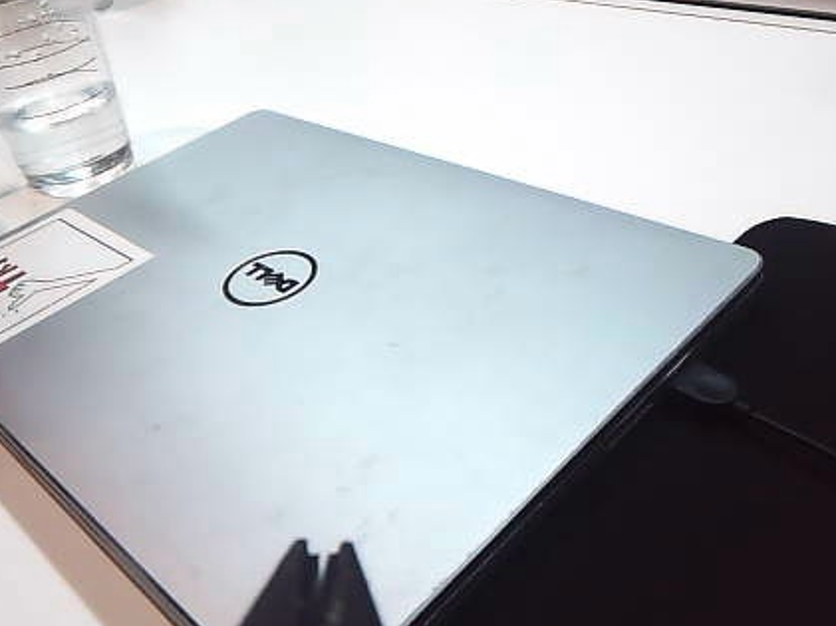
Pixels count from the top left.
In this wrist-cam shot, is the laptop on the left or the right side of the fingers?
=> left
